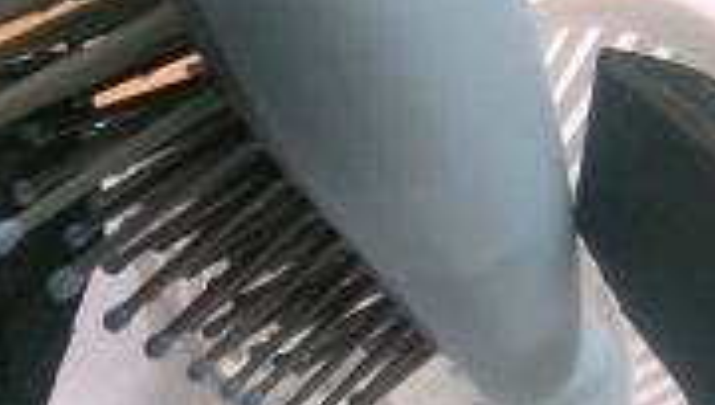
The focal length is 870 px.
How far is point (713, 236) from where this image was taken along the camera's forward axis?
0.090m

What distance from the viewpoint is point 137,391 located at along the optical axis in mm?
220

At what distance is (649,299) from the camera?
0.335 feet

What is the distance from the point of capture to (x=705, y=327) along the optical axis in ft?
0.305

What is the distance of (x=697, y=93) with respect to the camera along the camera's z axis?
0.335 ft

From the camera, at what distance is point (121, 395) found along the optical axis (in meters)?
0.218

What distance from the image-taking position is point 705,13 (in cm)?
19.2

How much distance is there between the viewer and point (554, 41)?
0.200 meters

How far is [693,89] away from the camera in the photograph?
0.103 meters
